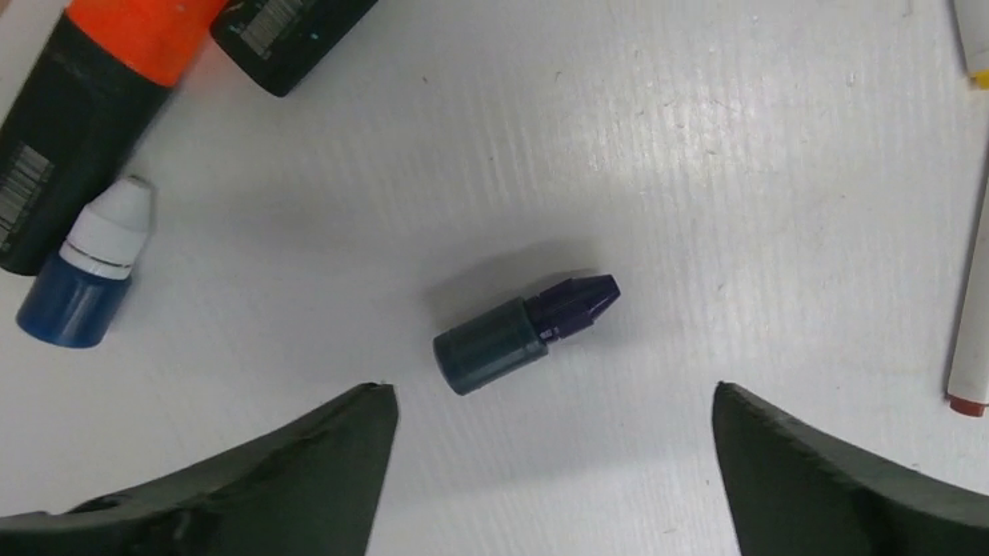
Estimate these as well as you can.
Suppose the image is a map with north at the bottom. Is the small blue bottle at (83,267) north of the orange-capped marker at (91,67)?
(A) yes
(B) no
(A)
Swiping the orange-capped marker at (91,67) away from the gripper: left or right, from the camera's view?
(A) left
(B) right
(A)
